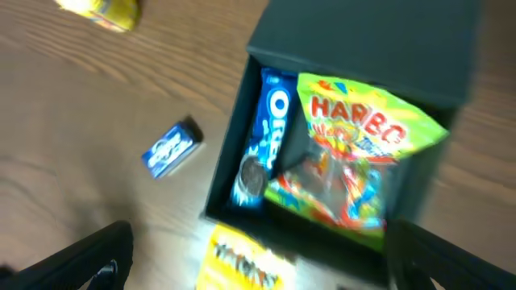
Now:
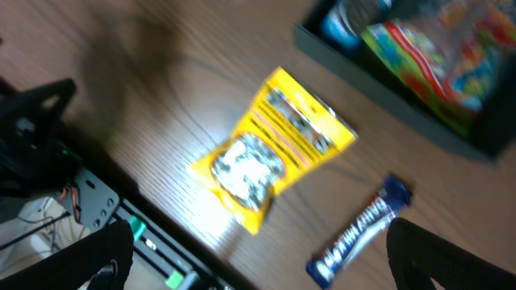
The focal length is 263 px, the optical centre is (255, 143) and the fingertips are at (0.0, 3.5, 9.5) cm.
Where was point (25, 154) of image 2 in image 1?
out of view
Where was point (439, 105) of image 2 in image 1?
[350, 231]
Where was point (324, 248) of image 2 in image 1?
out of view
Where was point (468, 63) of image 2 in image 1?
[355, 191]
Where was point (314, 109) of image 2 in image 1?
[253, 252]
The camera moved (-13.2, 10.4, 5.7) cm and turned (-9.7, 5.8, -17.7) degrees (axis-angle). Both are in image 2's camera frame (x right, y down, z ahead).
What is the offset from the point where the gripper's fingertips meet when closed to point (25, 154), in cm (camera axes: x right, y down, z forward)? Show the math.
Match in image 1: out of view, so can't triangulate
Depth by eye ≈ 20.7 cm
Right of the camera ≈ -18.4 cm
Down from the camera ≈ 0.8 cm
Offset = (right, down, depth) - fingertips = (-18.4, 0.8, 20.7) - (0.0, 3.5, 9.5) = (-18.4, -2.7, 11.2) cm
Is that point where the fingertips would close? no
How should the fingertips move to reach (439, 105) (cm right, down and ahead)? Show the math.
Match in image 1: (350, 231)
Lens distortion: small
Without the rotation = (350, 231) rotated by (9.7, -5.8, 17.7) degrees = (295, 201)
Parallax in x = 295 - 439 = -144 px
Pixels from centre = 295 - 255 = 40 px
Depth = (focal length × move right - pixels from centre × move ahead) / parallax = (263 × (-13.2) - 40 × 5.7) / (-144) = (-3471.6 - 228) / (-144) = -3699.6 / (-144) = 25.7 cm
Right of the camera ≈ 18.3 cm
Down from the camera ≈ -3.8 cm
Offset = (right, down, depth) - fingertips = (18.3, -3.8, 25.7) - (0.0, 3.5, 9.5) = (18.3, -7.3, 16.2) cm
Is that point where the fingertips would close? no
